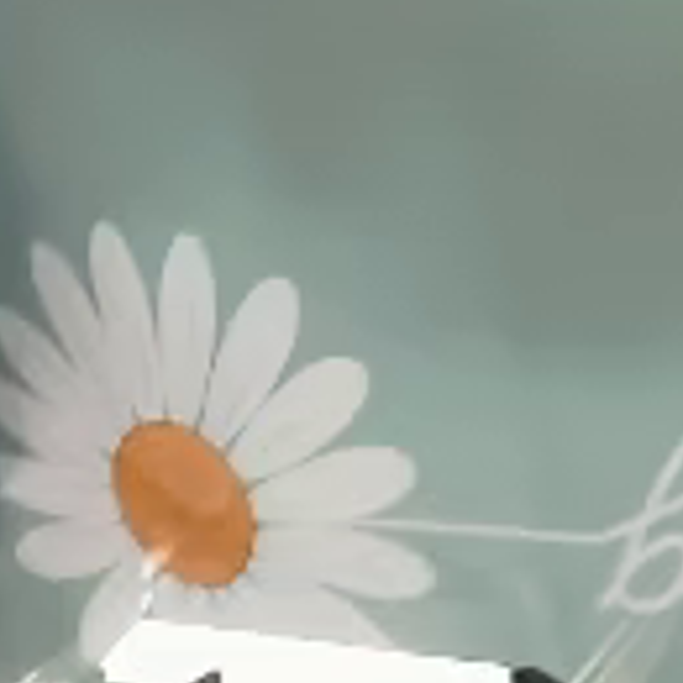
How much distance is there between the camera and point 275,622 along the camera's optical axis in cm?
26.1

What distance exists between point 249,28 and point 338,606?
4.55 inches

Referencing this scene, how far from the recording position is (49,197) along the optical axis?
0.843ft

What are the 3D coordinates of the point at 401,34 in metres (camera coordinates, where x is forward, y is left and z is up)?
(0.202, -0.010, 0.050)

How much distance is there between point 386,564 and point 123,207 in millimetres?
89

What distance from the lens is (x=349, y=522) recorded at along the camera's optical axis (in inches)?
9.44

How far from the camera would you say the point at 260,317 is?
23.6 centimetres

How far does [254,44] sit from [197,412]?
7.7cm

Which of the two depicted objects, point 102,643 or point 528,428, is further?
point 102,643

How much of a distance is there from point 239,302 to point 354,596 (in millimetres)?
65

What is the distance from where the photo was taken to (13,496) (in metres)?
0.298

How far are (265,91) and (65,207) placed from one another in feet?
0.194

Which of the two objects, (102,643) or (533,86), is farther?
(102,643)

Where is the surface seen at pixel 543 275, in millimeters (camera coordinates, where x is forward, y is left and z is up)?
(200, -33, 11)

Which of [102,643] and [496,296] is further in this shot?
[102,643]

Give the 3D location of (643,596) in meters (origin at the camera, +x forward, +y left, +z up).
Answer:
(0.207, -0.053, -0.045)

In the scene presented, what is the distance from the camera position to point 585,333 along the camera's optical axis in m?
0.199

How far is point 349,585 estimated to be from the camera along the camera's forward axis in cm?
24.5

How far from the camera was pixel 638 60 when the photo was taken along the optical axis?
181 mm

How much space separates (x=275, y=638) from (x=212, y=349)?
6.8 cm

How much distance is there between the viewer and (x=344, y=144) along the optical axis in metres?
0.214
